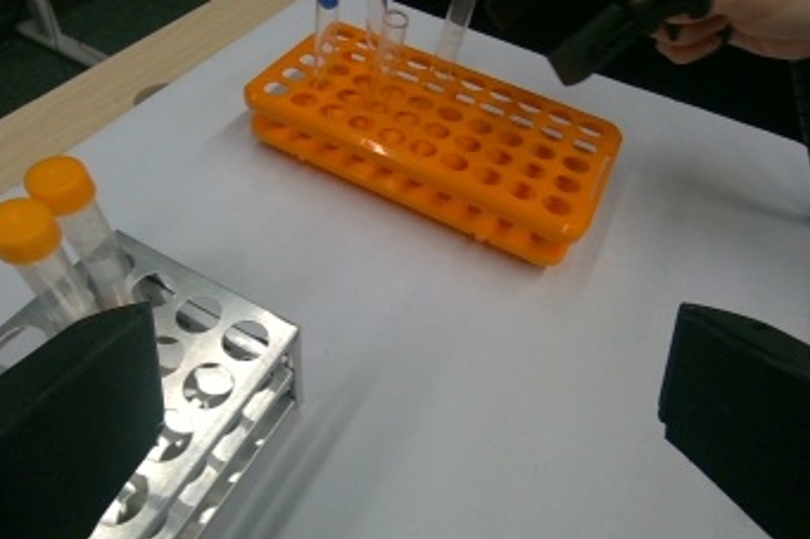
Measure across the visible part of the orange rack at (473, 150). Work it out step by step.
True size ≈ 23.8 cm
Edge pixels: (268, 71), (596, 203)
Apparent size = √((596 - 268)² + (203 - 71)²) = 354 px
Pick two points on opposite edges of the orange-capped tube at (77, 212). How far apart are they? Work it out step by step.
True size ≈ 6.1 cm
Edge pixels: (43, 159), (129, 292)
Apparent size = √((129 - 43)² + (292 - 159)²) = 158 px
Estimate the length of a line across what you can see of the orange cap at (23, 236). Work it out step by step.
True size ≈ 2.1 cm
Edge pixels: (7, 202), (35, 260)
Apparent size = √((35 - 7)² + (260 - 202)²) = 64 px
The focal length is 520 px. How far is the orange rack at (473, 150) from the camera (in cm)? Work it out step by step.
Distance from the camera = focal length × true size / apparent size = 520 × 23.8 / 354 = 35.0 cm
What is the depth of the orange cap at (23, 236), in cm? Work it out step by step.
Distance from the camera = focal length × true size / apparent size = 520 × 2.1 / 64 = 17.1 cm
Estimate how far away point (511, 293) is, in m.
0.33
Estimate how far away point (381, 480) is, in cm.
25.2
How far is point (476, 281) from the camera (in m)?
0.33
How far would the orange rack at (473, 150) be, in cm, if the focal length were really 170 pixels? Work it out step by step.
Distance from the camera = focal length × true size / apparent size = 170 × 23.8 / 354 = 11.4 cm
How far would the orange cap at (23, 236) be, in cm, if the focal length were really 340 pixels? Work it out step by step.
Distance from the camera = focal length × true size / apparent size = 340 × 2.1 / 64 = 11.2 cm
